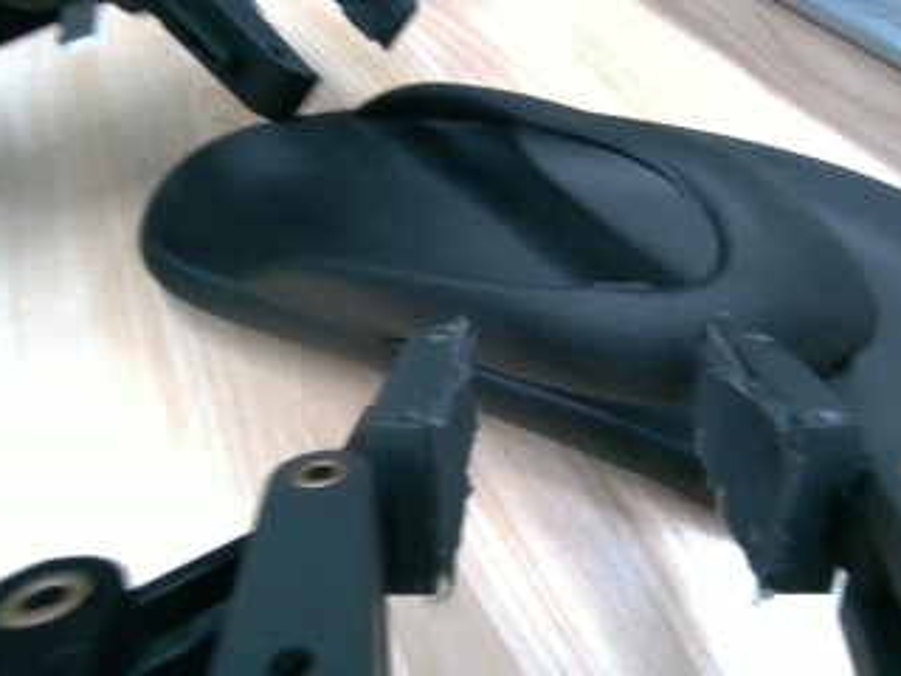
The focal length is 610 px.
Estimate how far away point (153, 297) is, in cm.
22.6
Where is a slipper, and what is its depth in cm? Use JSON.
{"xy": [575, 226], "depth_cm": 16.5}
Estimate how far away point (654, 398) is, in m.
0.113
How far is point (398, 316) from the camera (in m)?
0.151
